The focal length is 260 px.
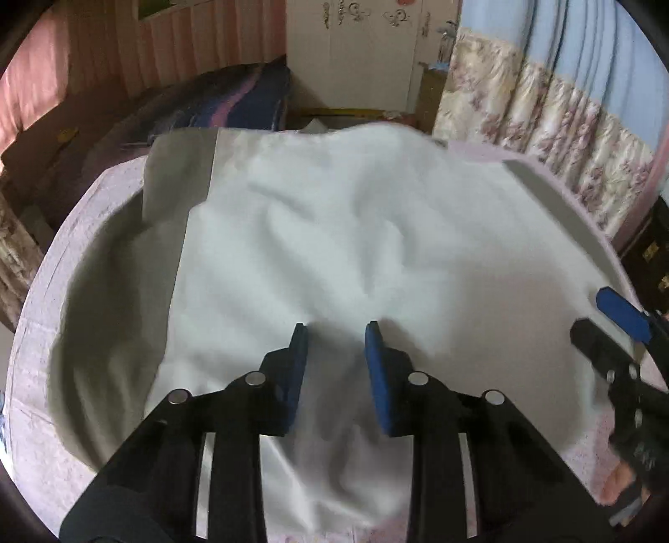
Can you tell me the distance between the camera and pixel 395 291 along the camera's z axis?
14.5 cm

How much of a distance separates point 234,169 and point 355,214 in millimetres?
122

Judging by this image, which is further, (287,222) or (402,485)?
(287,222)

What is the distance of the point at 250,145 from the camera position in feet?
0.72

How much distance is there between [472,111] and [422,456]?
0.56 m

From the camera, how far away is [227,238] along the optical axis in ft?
0.55

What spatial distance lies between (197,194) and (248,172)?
1.98 inches

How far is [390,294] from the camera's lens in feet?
0.47

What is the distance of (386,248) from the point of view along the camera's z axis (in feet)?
0.53

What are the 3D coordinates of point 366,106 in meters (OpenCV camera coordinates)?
(0.306, -1.578, 2.148)

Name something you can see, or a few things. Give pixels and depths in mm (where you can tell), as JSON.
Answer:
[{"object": "white wardrobe", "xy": [351, 54], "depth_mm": 1717}, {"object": "bed", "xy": [50, 301]}]

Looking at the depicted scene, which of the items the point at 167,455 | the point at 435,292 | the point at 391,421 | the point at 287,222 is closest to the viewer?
the point at 167,455

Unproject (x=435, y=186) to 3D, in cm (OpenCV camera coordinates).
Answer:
(9.0, -7.3, 21.1)

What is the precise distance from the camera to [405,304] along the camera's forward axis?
0.459 feet

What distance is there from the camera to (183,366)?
0.372ft

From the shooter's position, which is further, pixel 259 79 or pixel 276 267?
pixel 259 79

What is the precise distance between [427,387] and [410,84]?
8.834ft

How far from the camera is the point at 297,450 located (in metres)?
0.09
